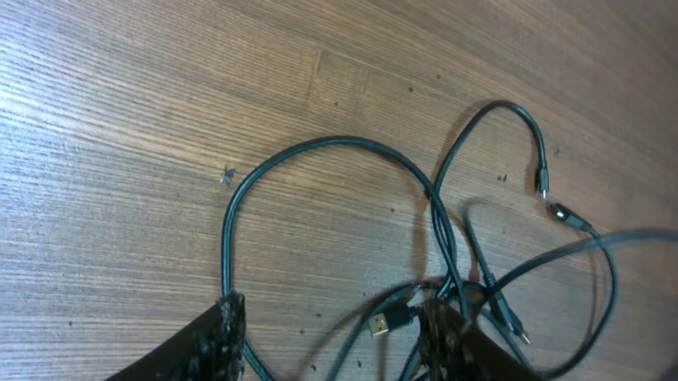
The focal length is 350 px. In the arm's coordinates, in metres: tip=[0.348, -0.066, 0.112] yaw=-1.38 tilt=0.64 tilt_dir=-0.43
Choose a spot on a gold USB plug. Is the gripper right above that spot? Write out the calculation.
Gold USB plug: pixel (384, 324)
Where the gripper would land: (255, 255)
Gap right in the image ≈ 0.090 m
Gap up in the image ≈ -0.051 m
Image right, in the arm's axes = (cos(yaw), sin(yaw)) = (cos(-1.38), sin(-1.38)) = (0.190, -0.982)
Image up, in the arm's axes = (-sin(yaw), cos(yaw)) = (0.982, 0.190)
Move = gap right * image right + gap up * image up = 0.090 * (0.190, -0.982) + (-0.051) * (0.982, 0.190) = (-0.033, -0.098) m
Target = tip + move = (0.348, -0.066) + (-0.033, -0.098) = (0.315, -0.164) m
Distance to move = sqrt((-0.033)^2 + (-0.098)^2) = 0.103 m
Lined up (within 0.02 m)? 0.103 >= 0.02, so no
